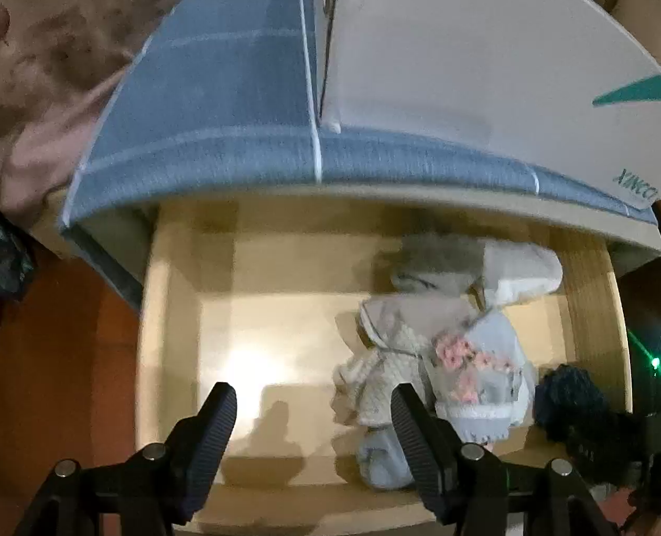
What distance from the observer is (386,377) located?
0.204 m

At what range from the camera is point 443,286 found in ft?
0.765

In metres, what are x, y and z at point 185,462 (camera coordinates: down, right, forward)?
(0.048, -0.036, 0.064)

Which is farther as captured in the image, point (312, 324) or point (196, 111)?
point (312, 324)

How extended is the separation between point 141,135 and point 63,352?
0.616 m

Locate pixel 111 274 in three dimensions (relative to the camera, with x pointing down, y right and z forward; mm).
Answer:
(1, -155, 192)

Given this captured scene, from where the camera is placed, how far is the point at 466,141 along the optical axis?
158 mm

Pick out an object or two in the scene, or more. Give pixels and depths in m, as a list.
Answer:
- blue checked cloth [223, 98]: 0.157 m
- pale wooden drawer [171, 338]: 0.183 m
- white cardboard box [475, 61]: 0.119 m
- smooth wooden drawer [265, 317]: 0.252 m

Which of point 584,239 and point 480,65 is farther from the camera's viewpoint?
point 584,239

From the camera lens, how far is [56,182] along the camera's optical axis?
35.7 cm

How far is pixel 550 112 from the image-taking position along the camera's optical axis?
140 millimetres

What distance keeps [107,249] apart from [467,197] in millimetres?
218

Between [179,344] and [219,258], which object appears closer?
[179,344]

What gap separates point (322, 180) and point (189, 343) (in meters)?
0.158

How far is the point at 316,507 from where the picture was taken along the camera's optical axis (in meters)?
0.154

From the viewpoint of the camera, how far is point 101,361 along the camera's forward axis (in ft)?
1.612

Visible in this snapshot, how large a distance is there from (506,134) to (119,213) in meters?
0.231

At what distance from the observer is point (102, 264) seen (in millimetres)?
176
